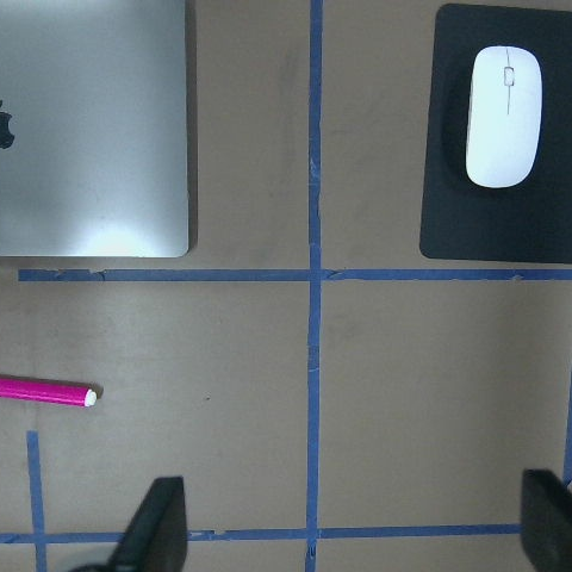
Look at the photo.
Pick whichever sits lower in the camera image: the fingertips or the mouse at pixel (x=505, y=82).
the fingertips
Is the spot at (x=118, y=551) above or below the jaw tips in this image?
below
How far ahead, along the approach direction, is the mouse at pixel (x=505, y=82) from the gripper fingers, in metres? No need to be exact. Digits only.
0.31
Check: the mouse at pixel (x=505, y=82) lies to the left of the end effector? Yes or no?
no
